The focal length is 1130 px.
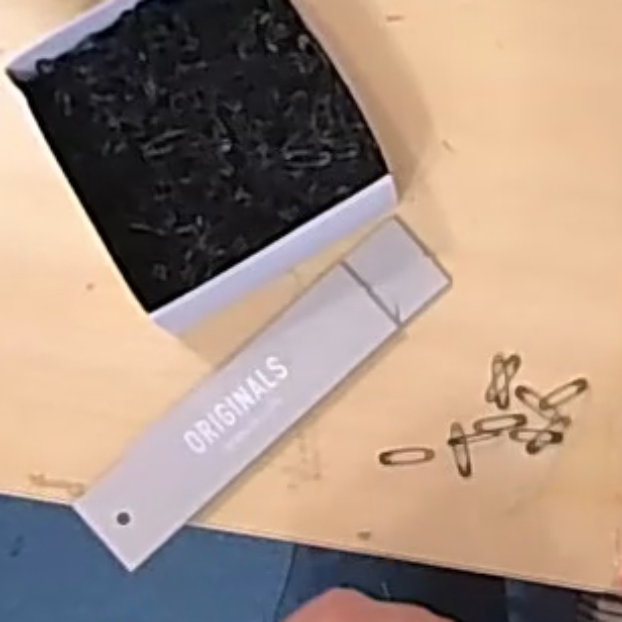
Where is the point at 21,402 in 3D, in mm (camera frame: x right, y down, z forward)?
(-102, 34, 423)

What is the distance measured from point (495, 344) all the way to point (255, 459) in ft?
0.308

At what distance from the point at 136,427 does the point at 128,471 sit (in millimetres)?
16

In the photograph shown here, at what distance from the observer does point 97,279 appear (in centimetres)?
42.8

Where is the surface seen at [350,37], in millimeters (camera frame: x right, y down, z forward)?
(16, -97, 429)

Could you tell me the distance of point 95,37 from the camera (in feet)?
1.399

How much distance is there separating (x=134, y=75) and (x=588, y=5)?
0.163 m

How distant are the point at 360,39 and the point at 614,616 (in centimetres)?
22.5

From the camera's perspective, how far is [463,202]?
411mm

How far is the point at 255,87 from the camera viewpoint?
414mm

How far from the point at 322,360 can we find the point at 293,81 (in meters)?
0.096

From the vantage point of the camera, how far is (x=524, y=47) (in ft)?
1.381

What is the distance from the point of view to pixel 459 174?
16.26 inches

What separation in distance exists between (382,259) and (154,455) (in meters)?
0.106

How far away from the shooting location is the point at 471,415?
393 mm

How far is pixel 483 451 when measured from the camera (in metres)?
0.389

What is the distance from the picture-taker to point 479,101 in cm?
41.8

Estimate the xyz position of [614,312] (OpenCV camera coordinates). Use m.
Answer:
(0.107, 0.000, 0.392)
